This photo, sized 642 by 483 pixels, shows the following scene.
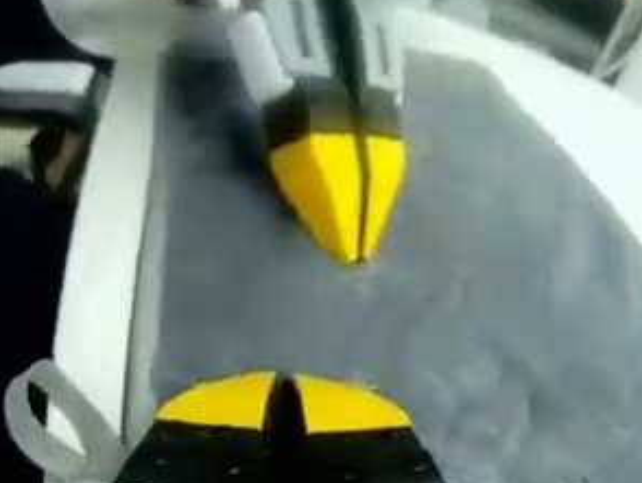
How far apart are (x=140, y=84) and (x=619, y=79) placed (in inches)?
113.24

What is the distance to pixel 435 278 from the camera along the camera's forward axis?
7.08 inches

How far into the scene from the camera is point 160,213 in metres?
0.159

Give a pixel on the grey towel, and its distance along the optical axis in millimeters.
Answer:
[525, 320], 178 millimeters

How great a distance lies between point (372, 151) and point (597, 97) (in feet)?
2.564

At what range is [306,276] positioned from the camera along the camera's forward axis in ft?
0.522

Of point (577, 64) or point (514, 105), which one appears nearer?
point (514, 105)

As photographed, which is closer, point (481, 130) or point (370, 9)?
point (370, 9)

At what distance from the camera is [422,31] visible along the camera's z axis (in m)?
0.548

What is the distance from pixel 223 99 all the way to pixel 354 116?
89 mm

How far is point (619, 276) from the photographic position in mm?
232

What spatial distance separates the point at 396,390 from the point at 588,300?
0.129 meters

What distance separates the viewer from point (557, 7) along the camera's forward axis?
9.677 feet

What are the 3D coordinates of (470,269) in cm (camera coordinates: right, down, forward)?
(6.3, 1.3, 19.0)

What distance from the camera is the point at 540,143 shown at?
348 millimetres

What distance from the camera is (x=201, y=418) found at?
0.086m

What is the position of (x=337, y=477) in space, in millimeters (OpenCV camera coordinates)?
(4, 40, 71)

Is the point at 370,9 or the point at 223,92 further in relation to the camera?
the point at 223,92
